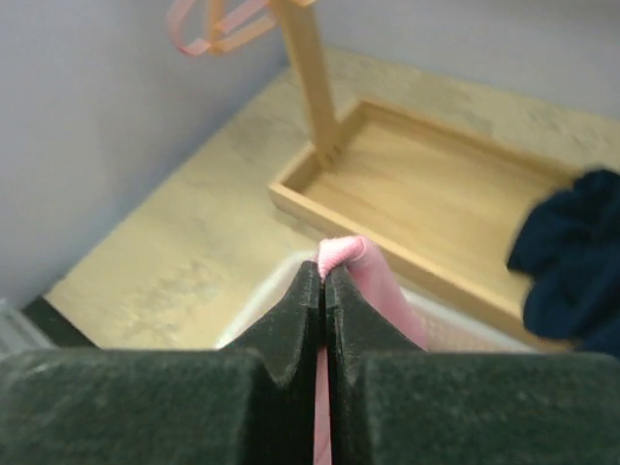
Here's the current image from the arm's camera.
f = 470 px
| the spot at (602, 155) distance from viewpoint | 65 cm |
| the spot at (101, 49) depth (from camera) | 69 cm |
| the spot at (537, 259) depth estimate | 53 cm |
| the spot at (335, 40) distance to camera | 94 cm |
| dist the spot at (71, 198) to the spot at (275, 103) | 39 cm |
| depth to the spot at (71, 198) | 74 cm |
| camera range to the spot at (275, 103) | 88 cm |
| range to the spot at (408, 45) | 84 cm |
